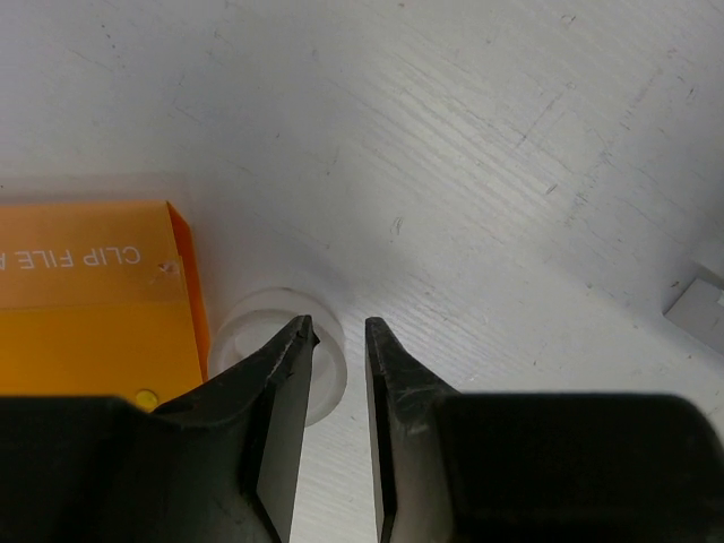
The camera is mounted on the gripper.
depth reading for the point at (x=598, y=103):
0.147 metres.
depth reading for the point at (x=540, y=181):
0.156 metres.
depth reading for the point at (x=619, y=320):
0.176 metres.
